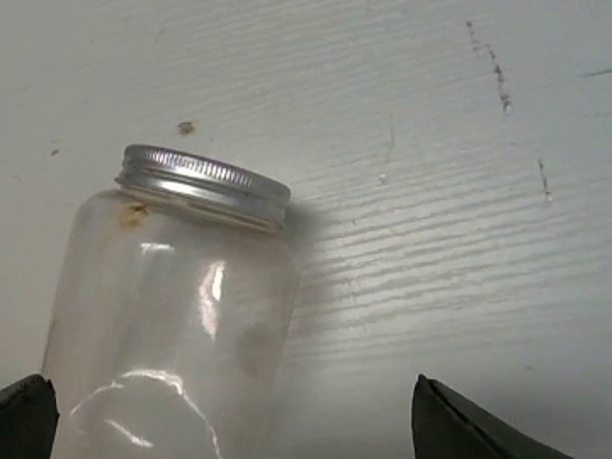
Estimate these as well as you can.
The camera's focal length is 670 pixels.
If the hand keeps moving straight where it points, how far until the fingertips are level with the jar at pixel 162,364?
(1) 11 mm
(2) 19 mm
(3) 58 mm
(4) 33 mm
(3) 58 mm
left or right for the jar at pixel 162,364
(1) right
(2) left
(2) left
